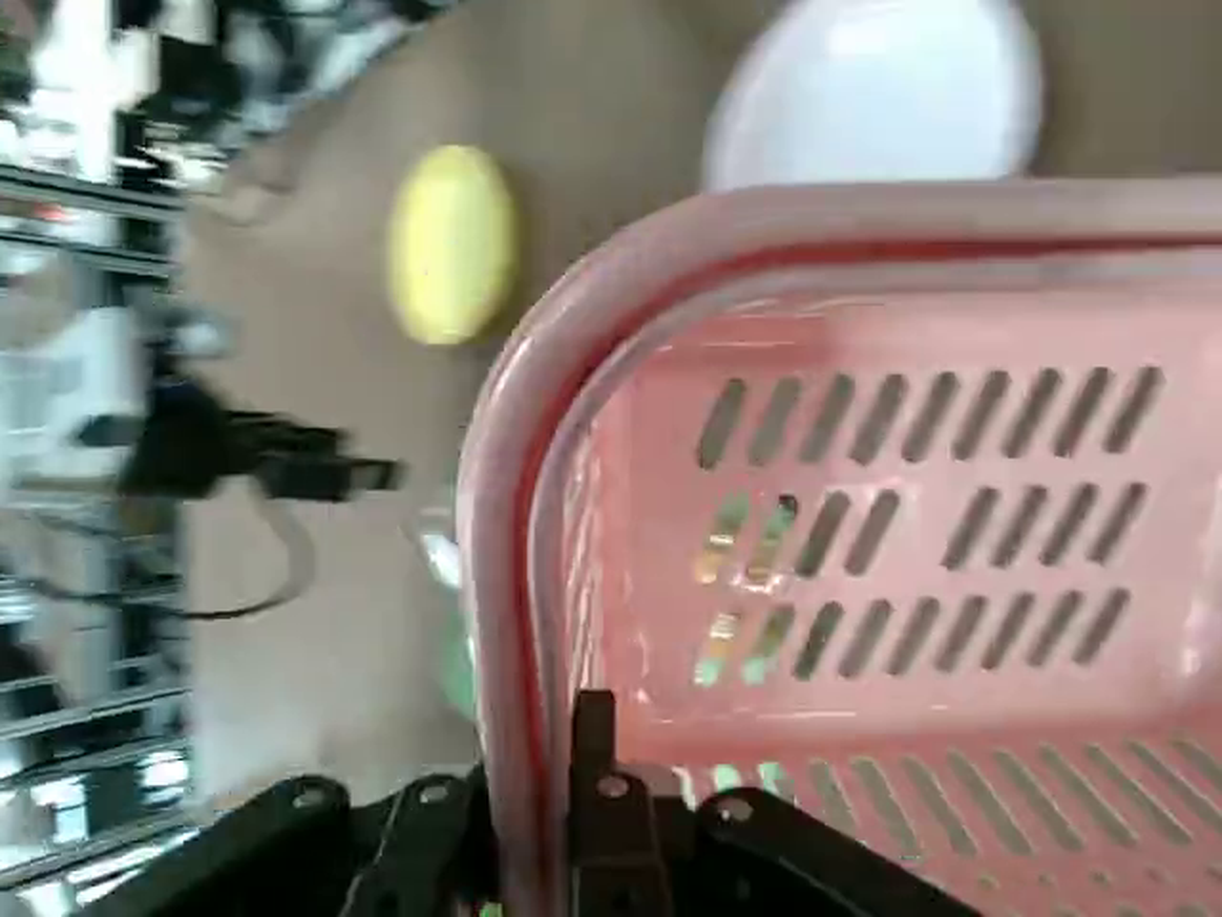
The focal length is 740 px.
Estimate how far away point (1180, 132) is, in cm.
31.5
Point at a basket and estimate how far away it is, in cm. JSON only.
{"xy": [837, 478], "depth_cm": 28.2}
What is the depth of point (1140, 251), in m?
0.088
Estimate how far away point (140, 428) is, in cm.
39.7
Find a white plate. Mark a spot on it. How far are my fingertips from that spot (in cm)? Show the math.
Where the fingertips would meet: at (573, 720), depth ≈ 15.6 cm
White plate: at (860, 90), depth ≈ 41.0 cm
Ahead = object depth − fingertip depth = 41.0 − 15.6 = 25.4 cm
Right of the fingertips ≈ 14.6 cm
Down from the fingertips ≈ -26.2 cm
Straight-line distance = √(ahead² + right² + down²) = √(25.4² + 14.6² + (-26.2)²) = 39.3 cm
